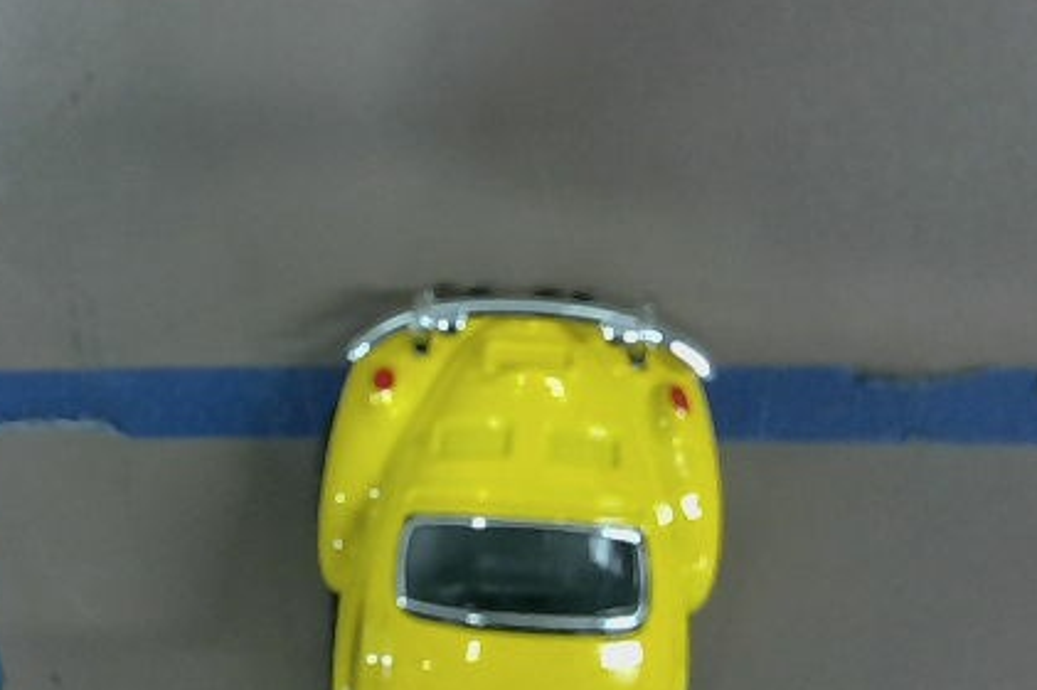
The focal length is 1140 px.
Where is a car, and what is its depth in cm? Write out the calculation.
Location: (520, 649)
Endpoints: (334, 643), (689, 647)
Apparent span = sqrt((689 - 334)**2 + (647 - 643)**2) = 355 px
Actual span ~ 4.2 cm
Depth = focal length * actual span / apparent span = 1140 * 4.2 / 355 = 13.5 cm
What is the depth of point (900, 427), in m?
0.144
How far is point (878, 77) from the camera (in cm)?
12.8
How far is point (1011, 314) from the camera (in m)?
0.137
